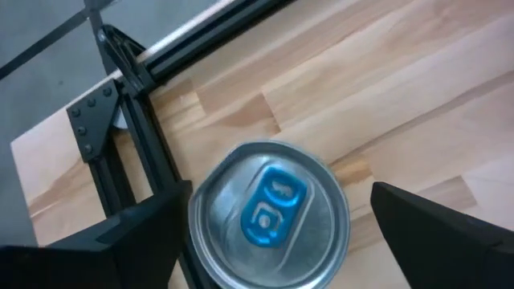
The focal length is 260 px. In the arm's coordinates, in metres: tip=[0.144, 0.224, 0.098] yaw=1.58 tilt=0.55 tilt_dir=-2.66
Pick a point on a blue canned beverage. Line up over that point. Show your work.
Blue canned beverage: at (269, 216)
Going straight down, the gripper lands at: (283, 192)
Error right in the picture ~ 0.001 m
Error up in the picture ~ -0.007 m
Picture right, in the arm's axes = (cos(yaw), sin(yaw)) = (cos(1.58), sin(1.58)) = (-0.009, 1.000)
Picture up, in the arm's axes = (-sin(yaw), cos(yaw)) = (-1.000, -0.009)
Move = error right * picture right + error up * picture up = 0.001 * (-0.009, 1.000) + (-0.007) * (-1.000, -0.009) = (0.007, 0.001) m
New position = tip + move = (0.144, 0.224) + (0.007, 0.001) = (0.151, 0.225) m
Distance to move = sqrt(0.007**2 + 0.001**2) = 0.007 m
Lined up already (within 0.02 m)? 0.007 < 0.02, so yes
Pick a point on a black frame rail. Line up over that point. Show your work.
Black frame rail: at (144, 137)
Going straight down, the gripper lands at: (283, 192)
Error right in the picture ~ -0.143 m
Error up in the picture ~ 0.043 m
Picture right, in the arm's axes = (cos(yaw), sin(yaw)) = (cos(1.58), sin(1.58)) = (-0.009, 1.000)
Picture up, in the arm's axes = (-sin(yaw), cos(yaw)) = (-1.000, -0.009)
Move = error right * picture right + error up * picture up = -0.143 * (-0.009, 1.000) + 0.043 * (-1.000, -0.009) = (-0.042, -0.143) m
New position = tip + move = (0.144, 0.224) + (-0.042, -0.143) = (0.102, 0.081) m
Distance to move = sqrt((-0.042)**2 + (-0.143)**2) = 0.149 m
Lined up already (within 0.02 m)? 0.149 >= 0.02, so no
